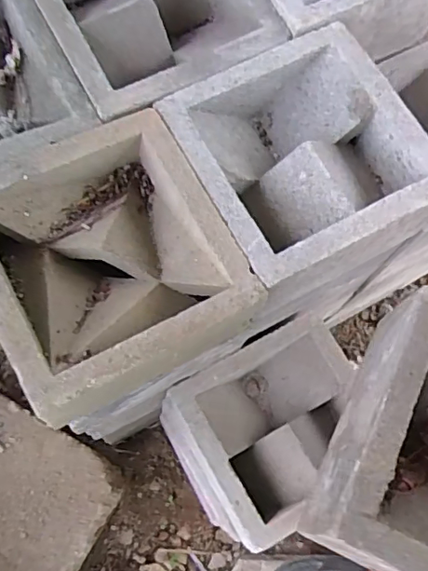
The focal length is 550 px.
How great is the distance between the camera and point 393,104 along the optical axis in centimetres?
50.1

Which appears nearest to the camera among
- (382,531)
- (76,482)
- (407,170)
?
(382,531)

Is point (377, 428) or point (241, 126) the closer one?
point (377, 428)

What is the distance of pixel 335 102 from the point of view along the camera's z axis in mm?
519

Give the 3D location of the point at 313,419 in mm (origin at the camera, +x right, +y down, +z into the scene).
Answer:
(115, 155, 627)

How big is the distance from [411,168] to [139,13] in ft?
0.928

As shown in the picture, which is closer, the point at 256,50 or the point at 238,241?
the point at 238,241

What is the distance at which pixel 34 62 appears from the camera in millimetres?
501

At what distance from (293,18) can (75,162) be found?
9.53 inches

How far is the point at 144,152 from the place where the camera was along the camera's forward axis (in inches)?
18.86

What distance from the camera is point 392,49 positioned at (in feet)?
2.100

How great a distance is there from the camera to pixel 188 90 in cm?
49.1

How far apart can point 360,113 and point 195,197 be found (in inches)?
7.02

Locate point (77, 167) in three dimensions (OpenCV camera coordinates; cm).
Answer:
(-11.5, -9.9, 46.4)

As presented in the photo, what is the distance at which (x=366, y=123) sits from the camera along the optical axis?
0.518 m

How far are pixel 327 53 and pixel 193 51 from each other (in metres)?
0.124

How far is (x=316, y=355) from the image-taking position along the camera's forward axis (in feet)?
2.086

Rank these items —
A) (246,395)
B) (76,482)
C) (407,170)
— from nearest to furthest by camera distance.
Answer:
(407,170)
(246,395)
(76,482)

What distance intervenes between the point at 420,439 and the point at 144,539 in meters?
0.621

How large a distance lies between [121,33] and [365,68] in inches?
8.83

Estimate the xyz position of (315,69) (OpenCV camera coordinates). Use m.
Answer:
(0.095, -0.200, 0.525)

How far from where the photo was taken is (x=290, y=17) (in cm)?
51.8

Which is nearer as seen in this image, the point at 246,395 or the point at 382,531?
the point at 382,531
